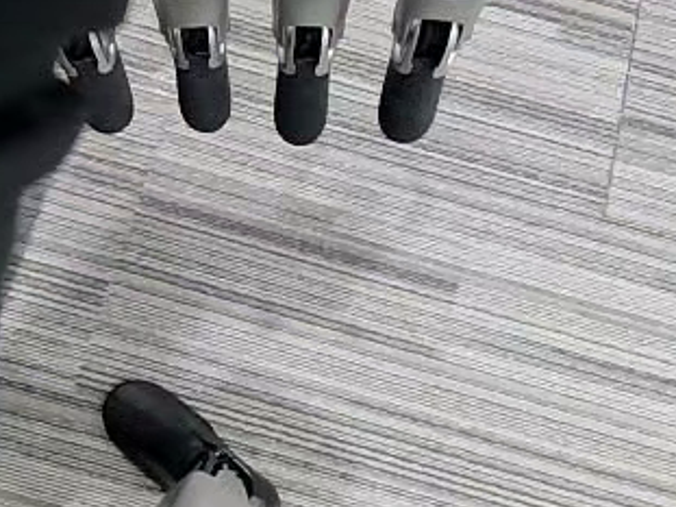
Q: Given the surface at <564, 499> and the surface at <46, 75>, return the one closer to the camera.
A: the surface at <46, 75>
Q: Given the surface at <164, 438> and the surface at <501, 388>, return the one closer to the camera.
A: the surface at <164, 438>
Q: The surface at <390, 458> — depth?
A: 62.2cm
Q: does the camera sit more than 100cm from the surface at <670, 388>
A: no
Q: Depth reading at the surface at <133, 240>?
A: 63.7cm
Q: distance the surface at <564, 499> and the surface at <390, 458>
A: 15.9cm
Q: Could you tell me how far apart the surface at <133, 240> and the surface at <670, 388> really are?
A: 52.2cm
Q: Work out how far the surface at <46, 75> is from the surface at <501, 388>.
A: 63.3cm
